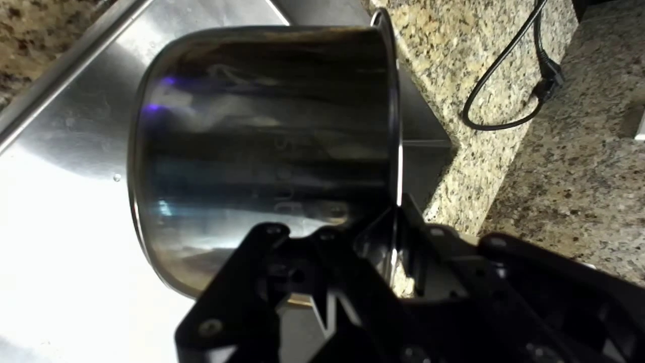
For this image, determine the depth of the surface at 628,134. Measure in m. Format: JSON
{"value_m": 0.508}

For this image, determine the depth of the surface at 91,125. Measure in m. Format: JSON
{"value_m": 0.385}

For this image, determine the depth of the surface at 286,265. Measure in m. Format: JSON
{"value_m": 0.110}

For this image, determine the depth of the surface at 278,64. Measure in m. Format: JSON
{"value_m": 0.156}

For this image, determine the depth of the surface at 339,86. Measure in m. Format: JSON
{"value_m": 0.151}

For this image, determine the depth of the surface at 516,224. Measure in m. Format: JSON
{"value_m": 0.529}

